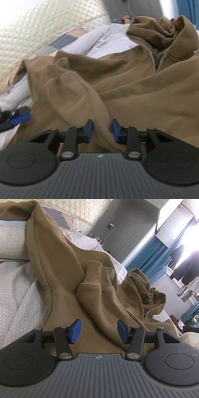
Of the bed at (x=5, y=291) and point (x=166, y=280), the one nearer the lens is the bed at (x=5, y=291).
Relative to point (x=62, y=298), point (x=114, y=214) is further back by 38.4 inches.
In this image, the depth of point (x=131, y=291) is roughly 20.7 inches.
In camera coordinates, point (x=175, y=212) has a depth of 57.6 inches.
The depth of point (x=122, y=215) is 49.9 inches.
